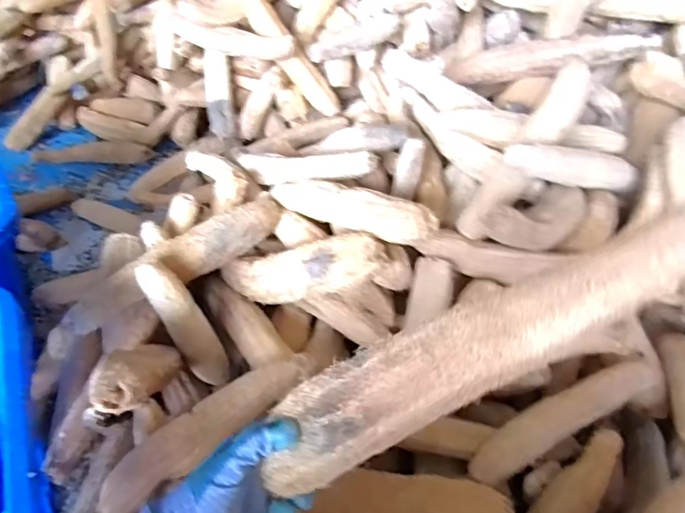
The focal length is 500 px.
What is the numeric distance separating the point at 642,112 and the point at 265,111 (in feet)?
3.366

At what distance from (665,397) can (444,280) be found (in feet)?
1.292

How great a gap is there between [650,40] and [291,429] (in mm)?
1102

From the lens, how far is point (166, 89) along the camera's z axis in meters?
1.809

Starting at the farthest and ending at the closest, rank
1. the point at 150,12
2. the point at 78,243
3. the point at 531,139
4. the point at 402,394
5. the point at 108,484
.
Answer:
the point at 150,12 → the point at 78,243 → the point at 531,139 → the point at 108,484 → the point at 402,394

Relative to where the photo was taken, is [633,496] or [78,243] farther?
[78,243]

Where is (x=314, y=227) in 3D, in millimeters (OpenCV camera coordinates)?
(-58, -62, 1035)

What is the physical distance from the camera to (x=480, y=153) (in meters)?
1.004

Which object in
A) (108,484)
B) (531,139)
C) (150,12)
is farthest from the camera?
(150,12)

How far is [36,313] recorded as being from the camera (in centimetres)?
117.0

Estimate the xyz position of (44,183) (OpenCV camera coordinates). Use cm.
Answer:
(-99.1, -24.4, 161.4)

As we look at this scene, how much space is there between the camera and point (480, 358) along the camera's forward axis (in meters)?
0.388

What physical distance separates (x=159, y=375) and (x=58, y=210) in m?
0.909

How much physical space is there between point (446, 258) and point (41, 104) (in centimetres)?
165.0

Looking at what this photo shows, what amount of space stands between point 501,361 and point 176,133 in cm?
159.6

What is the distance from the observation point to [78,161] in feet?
5.581

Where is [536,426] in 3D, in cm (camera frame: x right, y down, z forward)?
(29.9, 26.1, 81.3)

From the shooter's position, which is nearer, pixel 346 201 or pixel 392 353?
pixel 392 353

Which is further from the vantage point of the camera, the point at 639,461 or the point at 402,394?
the point at 639,461

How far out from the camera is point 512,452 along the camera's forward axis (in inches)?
31.54

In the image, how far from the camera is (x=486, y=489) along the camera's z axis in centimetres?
74.0

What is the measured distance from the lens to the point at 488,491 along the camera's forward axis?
2.429 ft

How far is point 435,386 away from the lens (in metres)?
0.389
